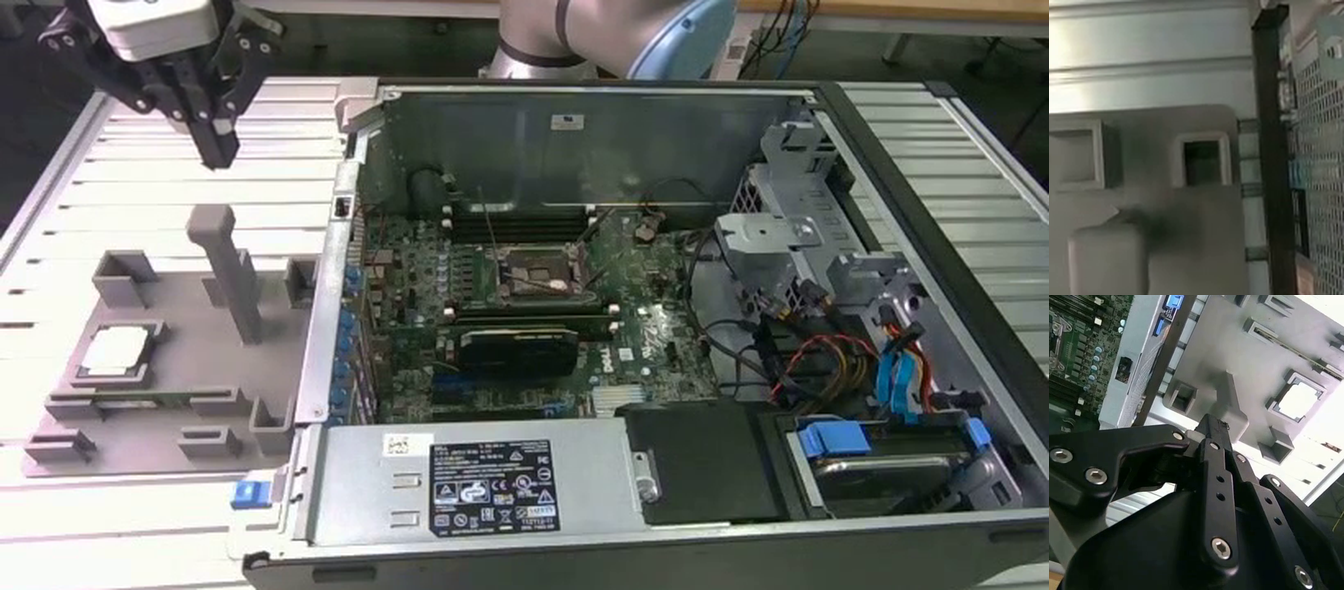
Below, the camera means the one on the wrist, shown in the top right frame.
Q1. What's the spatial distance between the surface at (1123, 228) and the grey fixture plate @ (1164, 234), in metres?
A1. 0.138 m

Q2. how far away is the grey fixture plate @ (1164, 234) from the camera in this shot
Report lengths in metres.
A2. 0.367 m

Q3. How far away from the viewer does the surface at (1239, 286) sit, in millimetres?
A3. 369 mm

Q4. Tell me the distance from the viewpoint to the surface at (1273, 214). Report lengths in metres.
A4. 0.361 m

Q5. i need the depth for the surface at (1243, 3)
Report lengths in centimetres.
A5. 38.0 cm

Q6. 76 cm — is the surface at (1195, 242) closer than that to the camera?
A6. yes

